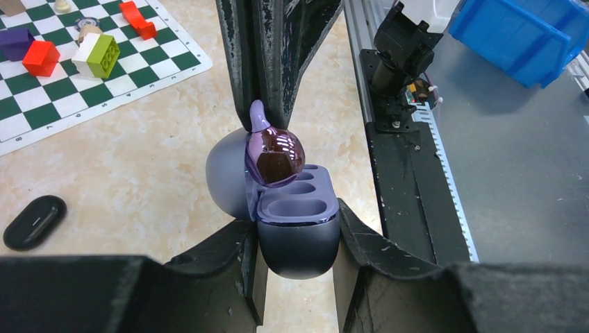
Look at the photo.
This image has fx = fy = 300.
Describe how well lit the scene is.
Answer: The scene is brightly lit, with glossy reflections on some surfaces.
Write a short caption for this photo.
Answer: Robot grippers handling a small purple case
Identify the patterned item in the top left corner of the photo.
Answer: It is a green-and-white checkered board.
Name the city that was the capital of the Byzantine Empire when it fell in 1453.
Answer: Constantinople
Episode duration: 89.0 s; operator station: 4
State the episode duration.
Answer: 89.0 s
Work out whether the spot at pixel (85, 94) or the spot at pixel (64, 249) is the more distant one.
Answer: The spot at pixel (85, 94).
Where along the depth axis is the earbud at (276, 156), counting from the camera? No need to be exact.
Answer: Roughly 9cm.
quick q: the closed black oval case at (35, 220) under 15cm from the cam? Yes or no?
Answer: No.
